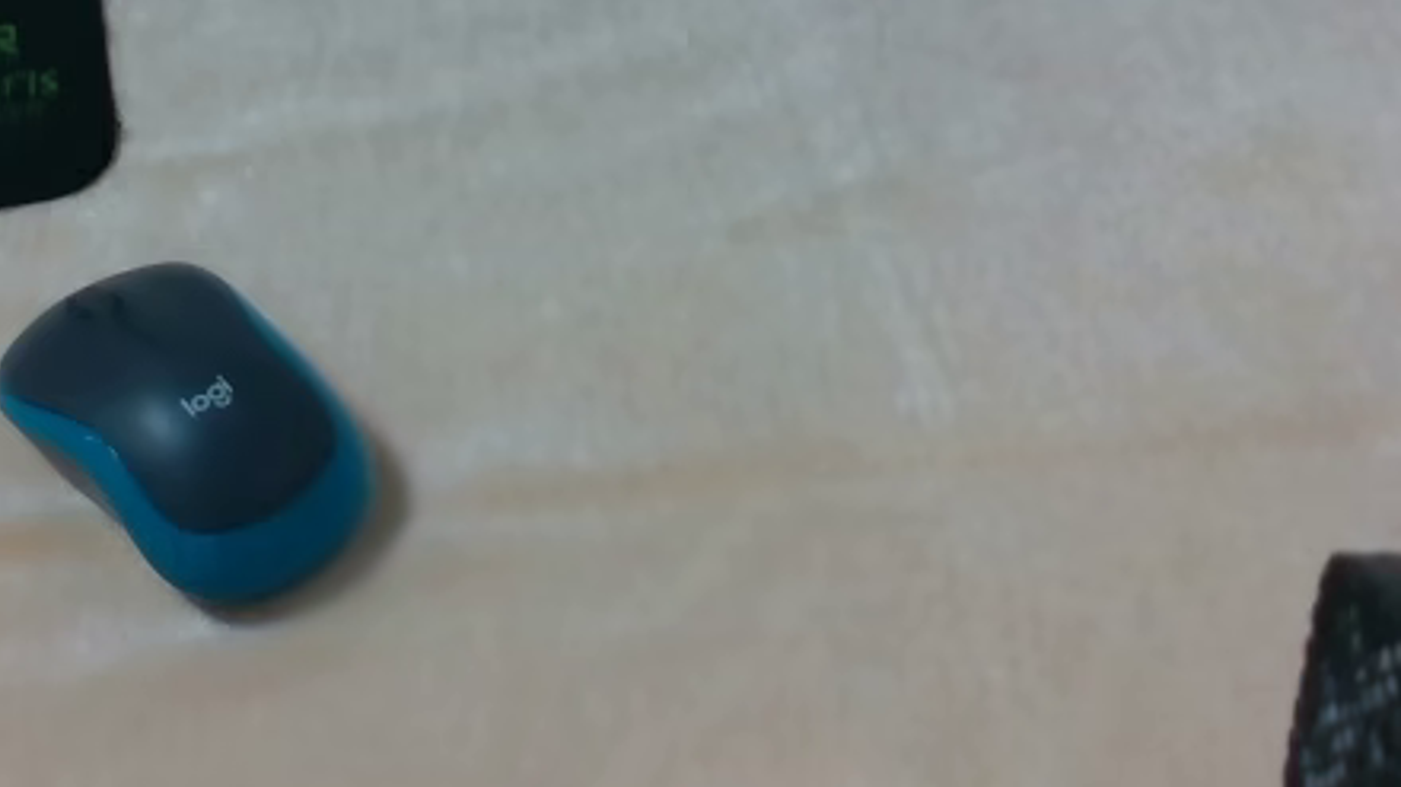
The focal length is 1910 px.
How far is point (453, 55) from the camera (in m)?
0.521
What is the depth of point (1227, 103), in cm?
49.9
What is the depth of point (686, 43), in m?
0.521
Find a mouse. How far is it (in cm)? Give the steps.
Pixel: (154, 383)
Endpoints: (109, 513), (286, 343)
Apparent span = sqrt((286 - 109)**2 + (513 - 343)**2) = 245 px
Actual span ~ 5.1 cm
Depth = focal length * actual span / apparent span = 1910 * 5.1 / 245 = 39.8 cm
